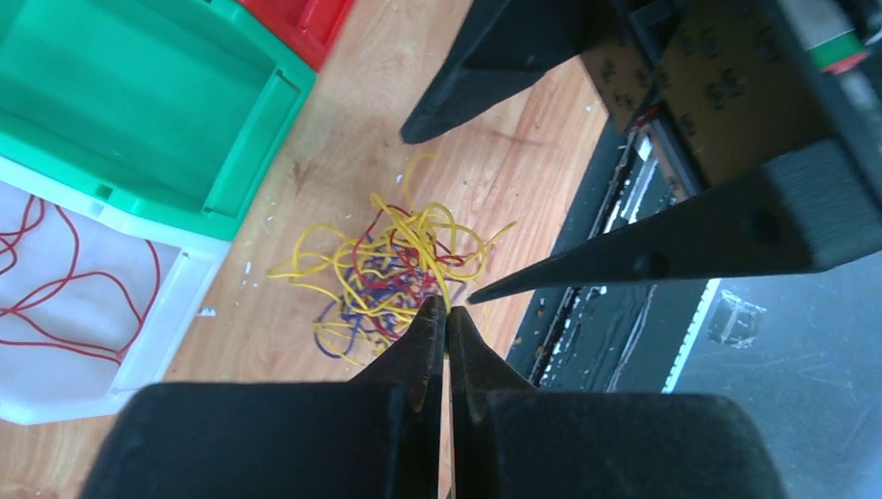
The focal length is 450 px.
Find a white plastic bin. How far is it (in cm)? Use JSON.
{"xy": [62, 385], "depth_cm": 25.0}
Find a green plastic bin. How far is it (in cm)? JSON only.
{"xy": [154, 87], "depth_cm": 28.9}
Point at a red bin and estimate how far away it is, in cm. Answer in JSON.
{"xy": [304, 21], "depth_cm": 26.4}
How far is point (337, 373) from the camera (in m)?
0.341
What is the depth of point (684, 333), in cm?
40.7
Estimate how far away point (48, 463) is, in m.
0.302
